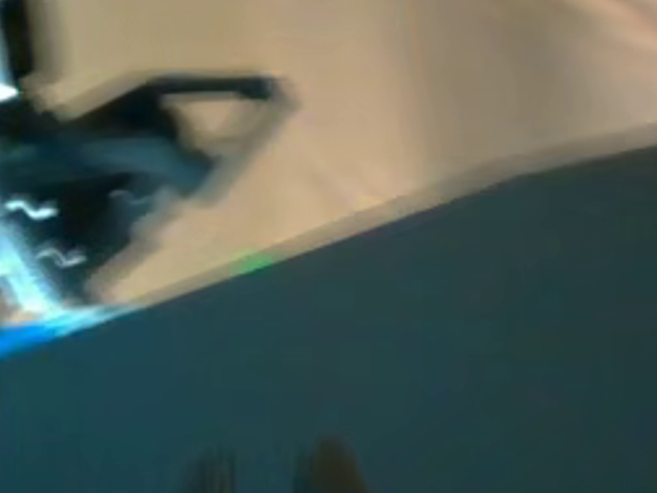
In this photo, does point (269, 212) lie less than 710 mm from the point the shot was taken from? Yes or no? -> no
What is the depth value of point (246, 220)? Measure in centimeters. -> 109.7
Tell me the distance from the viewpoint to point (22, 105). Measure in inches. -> 13.5
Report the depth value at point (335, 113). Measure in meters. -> 0.699
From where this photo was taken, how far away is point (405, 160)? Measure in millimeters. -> 584
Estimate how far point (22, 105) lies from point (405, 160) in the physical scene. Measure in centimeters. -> 30.1
